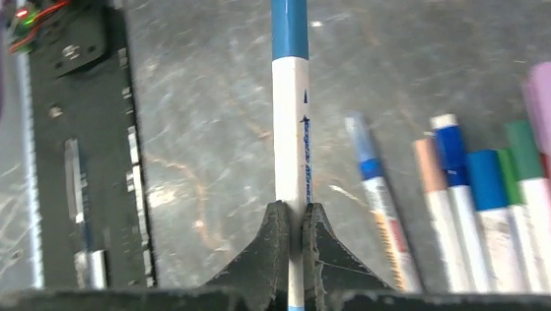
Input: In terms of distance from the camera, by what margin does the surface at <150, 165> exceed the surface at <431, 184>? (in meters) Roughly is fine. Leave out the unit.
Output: 0.11
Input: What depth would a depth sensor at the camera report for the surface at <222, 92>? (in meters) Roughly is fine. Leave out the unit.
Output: 0.31
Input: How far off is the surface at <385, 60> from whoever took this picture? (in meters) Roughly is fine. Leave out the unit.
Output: 0.26
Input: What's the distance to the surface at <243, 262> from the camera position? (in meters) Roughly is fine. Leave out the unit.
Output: 0.09
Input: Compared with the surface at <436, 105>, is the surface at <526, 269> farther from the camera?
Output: No.
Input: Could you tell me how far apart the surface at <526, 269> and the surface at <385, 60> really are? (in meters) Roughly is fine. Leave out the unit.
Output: 0.14
